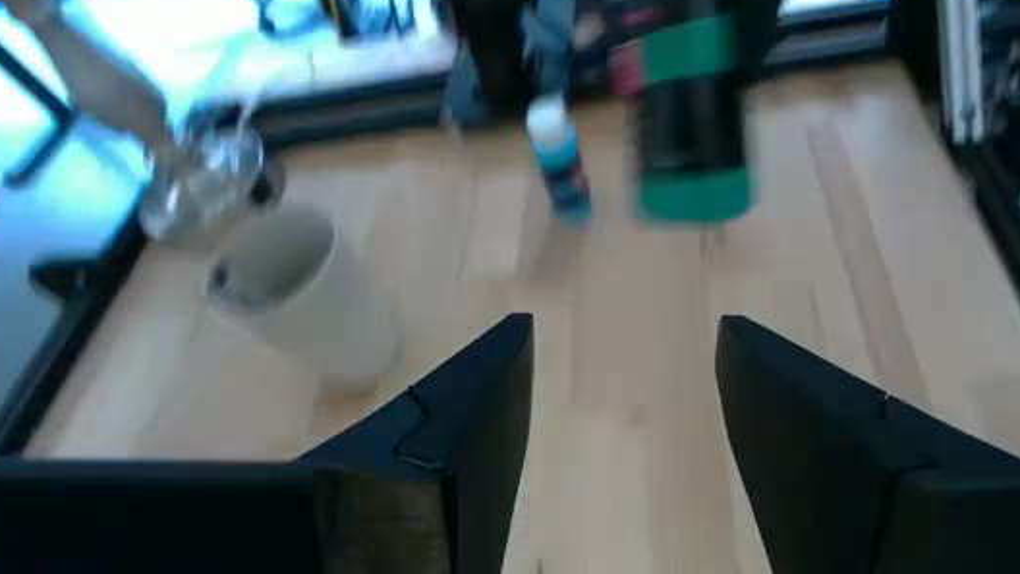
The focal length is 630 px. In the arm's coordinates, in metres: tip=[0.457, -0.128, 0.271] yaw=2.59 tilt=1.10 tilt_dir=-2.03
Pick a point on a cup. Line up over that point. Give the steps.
Cup: at (304, 292)
Going straight down, the gripper lands: below the picture
Gap right in the picture: about -0.187 m
Gap up in the picture: about 0.149 m
Picture right, in the arm's axes = (cos(yaw), sin(yaw)) = (cos(2.59), sin(2.59)) = (-0.852, 0.524)
Picture up, in the arm's axes = (-sin(yaw), cos(yaw)) = (-0.524, -0.852)
Move = gap right * picture right + gap up * picture up = -0.187 * (-0.852, 0.524) + 0.149 * (-0.524, -0.852) = (0.081, -0.225) m
New position = tip + move = (0.457, -0.128) + (0.081, -0.225) = (0.538, -0.353) m
Length of the move = sqrt(0.081^2 + (-0.225)^2) = 0.239 m
Lined up already (within 0.02 m)? 0.239 >= 0.02, so no
